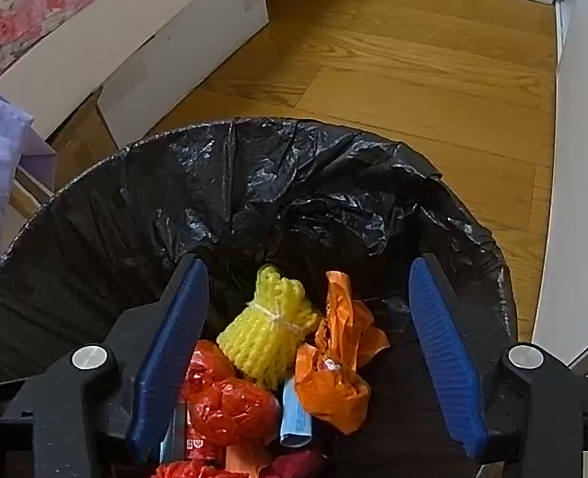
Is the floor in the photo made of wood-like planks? Yes, the floor has wood-like planks.
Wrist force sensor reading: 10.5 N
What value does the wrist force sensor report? 10.5 N
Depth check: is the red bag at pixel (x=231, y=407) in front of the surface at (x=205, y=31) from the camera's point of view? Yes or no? yes
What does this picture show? A gripper with two blue-padded fingers is over a round bin lined with a black bag, with colourful bundles and other small items inside.
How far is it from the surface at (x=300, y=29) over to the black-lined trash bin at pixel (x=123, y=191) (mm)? approximately 1184 mm
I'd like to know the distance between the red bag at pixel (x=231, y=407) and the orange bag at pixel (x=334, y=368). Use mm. approximately 62 mm
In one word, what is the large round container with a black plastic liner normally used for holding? Trash
